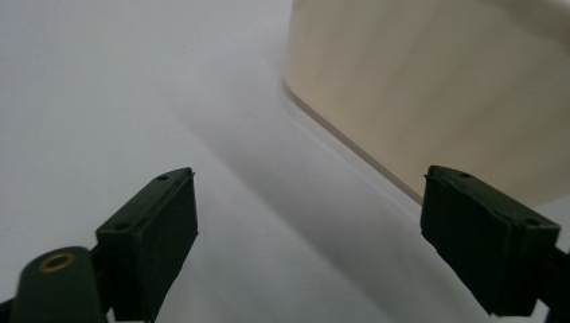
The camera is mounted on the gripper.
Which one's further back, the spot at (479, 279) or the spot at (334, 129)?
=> The spot at (334, 129)
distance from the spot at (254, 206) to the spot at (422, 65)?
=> 8.8 centimetres
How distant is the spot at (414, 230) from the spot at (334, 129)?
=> 6.7 centimetres
